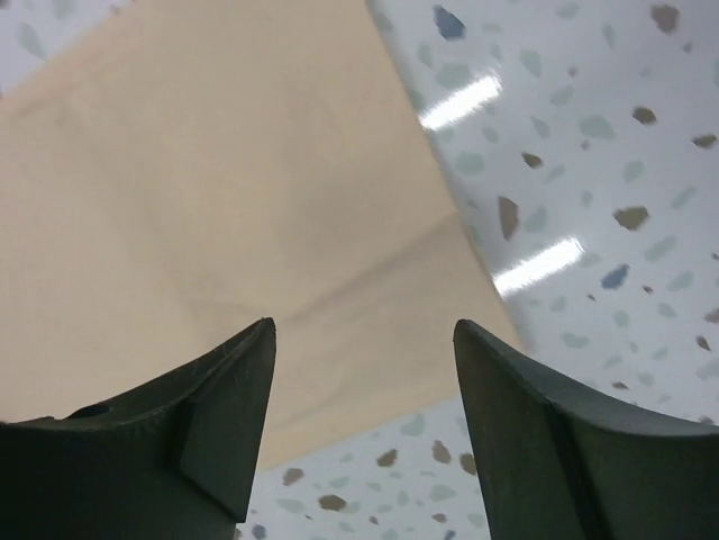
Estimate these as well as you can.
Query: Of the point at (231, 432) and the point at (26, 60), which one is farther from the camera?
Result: The point at (26, 60).
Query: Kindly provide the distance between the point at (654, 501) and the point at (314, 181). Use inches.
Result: Approximately 9.9 inches.
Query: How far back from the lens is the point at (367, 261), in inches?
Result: Approximately 11.4 inches.
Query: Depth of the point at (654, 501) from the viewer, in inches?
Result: Approximately 2.0 inches.
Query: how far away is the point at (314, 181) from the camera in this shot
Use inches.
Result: Approximately 11.0 inches.
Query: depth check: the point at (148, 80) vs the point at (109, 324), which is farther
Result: The point at (109, 324).
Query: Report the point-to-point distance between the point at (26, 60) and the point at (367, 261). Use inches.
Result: Approximately 9.9 inches.
